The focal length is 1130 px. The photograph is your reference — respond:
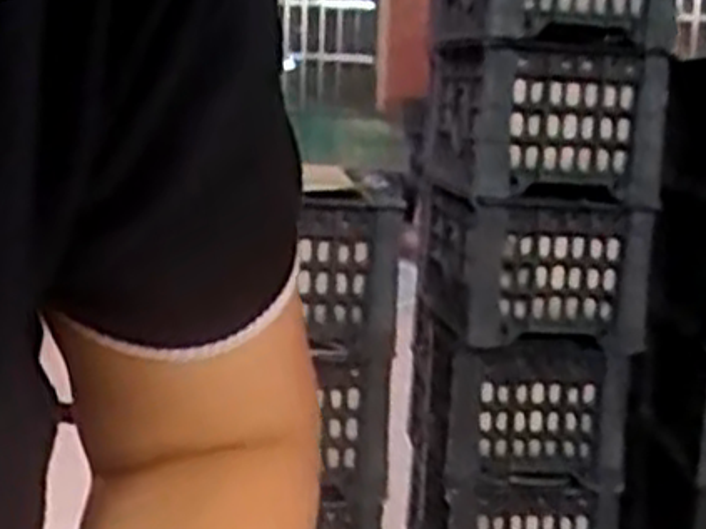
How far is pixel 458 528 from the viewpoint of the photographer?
1240 mm

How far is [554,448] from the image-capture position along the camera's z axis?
125.9 centimetres

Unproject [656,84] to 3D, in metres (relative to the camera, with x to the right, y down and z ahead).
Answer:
(0.316, -0.187, 1.189)

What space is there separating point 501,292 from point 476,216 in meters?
0.092

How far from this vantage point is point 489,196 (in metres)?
1.174

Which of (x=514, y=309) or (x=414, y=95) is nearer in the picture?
(x=514, y=309)

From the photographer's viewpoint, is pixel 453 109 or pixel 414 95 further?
pixel 414 95

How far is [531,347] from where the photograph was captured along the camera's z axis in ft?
4.060

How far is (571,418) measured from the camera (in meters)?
1.252

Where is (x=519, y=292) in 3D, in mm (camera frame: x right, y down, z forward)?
(182, 31, 1233)

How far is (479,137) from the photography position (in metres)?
1.188

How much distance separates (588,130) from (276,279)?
893 millimetres

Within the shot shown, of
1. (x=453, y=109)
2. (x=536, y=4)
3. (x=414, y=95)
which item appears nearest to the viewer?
(x=536, y=4)

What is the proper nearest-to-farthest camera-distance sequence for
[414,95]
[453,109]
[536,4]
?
[536,4]
[453,109]
[414,95]

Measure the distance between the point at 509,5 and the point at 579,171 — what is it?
18.9 cm

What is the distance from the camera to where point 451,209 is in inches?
51.68

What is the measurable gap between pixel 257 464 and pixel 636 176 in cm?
89.8

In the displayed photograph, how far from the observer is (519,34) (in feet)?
3.777

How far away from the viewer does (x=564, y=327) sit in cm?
122.4

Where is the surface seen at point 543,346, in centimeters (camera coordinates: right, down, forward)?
(20.8, 9.0, 123.5)

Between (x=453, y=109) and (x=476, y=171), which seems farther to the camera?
(x=453, y=109)

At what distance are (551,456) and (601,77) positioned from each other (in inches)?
16.45

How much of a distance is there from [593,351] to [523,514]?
0.207 metres
